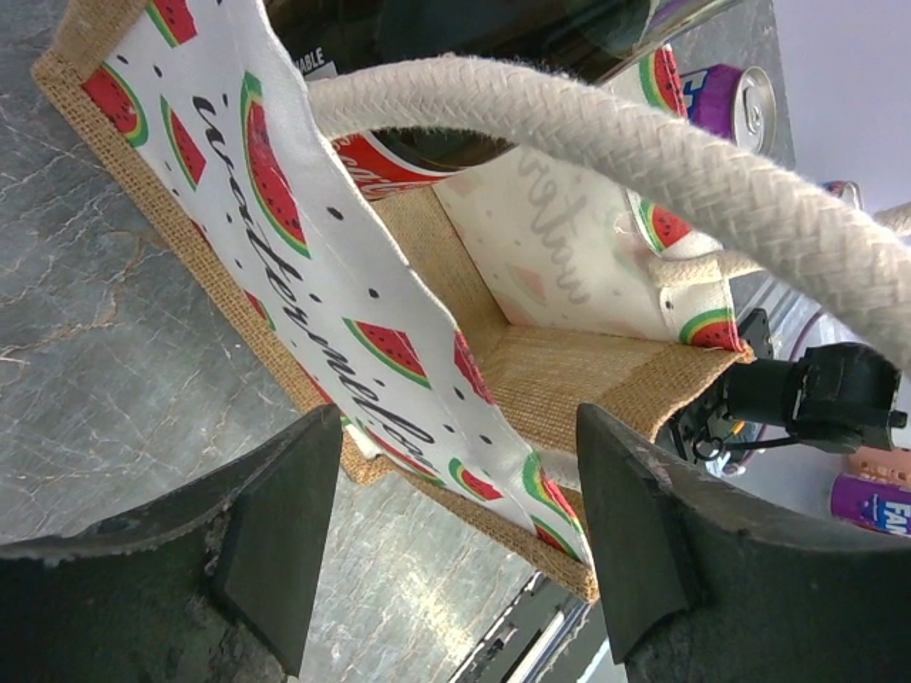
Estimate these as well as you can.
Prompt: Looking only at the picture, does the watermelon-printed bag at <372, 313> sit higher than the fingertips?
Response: Yes.

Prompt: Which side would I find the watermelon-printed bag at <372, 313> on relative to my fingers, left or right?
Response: I'm going with left.

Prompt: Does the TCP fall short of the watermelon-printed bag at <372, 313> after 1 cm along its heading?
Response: yes

